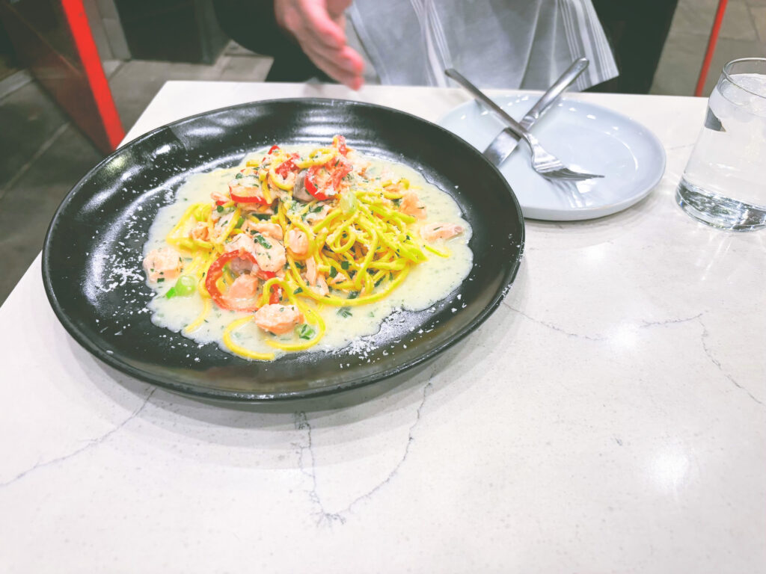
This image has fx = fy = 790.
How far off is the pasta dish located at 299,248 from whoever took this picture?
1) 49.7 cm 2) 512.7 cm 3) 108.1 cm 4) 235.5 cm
1
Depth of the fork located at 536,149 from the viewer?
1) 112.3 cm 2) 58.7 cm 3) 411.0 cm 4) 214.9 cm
2
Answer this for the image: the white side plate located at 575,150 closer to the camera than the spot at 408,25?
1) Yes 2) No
1
